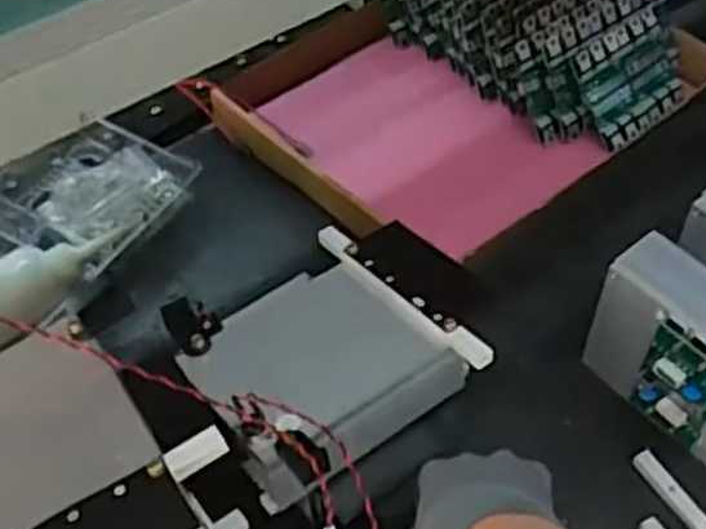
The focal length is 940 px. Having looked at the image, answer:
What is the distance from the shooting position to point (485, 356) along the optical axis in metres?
0.611

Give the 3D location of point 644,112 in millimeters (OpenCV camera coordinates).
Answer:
(288, -149, 921)

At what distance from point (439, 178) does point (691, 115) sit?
0.256m

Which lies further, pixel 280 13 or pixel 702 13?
pixel 702 13

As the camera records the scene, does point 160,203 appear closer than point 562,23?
Yes

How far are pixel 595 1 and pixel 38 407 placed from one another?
0.652 metres

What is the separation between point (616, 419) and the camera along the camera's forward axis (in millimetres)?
732

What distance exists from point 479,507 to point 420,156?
0.417 metres

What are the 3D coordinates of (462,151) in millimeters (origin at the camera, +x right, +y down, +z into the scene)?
(106, -108, 903)

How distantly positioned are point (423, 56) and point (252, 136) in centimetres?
22.0

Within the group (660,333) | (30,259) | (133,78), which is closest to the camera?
(133,78)

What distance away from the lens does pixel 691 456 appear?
0.683m

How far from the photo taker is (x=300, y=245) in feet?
2.746

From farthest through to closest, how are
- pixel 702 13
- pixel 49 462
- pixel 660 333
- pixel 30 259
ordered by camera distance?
pixel 702 13
pixel 30 259
pixel 660 333
pixel 49 462

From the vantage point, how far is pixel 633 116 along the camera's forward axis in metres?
0.915

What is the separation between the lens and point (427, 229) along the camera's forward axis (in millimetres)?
807

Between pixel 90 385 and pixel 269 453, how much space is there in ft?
0.376

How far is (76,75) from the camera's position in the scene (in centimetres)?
42.9

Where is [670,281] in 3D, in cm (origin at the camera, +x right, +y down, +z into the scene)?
(22.4, 1.2, 64.9)

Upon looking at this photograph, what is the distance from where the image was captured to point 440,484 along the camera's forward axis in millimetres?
588

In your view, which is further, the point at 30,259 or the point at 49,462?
the point at 30,259

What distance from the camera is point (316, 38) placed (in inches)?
39.50

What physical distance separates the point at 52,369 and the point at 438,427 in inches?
11.25
